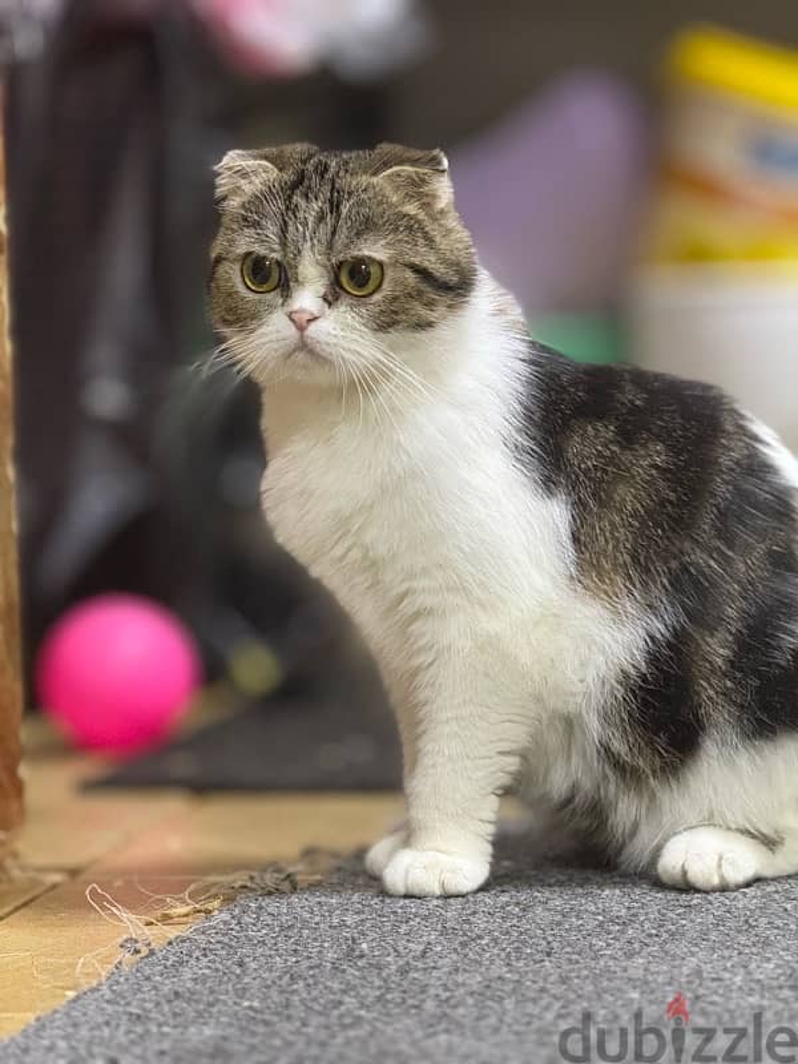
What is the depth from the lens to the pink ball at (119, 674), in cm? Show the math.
Edge pixels: (36, 674), (201, 674)
Actual span across the view ≈ 27.2 cm
Span in pixels = 201 − 36 = 165 px
Focal length ≈ 1480 px
Distance = focal length × actual span ÷ span in pixels = 1480 × 27.2 ÷ 165 = 244.0 cm
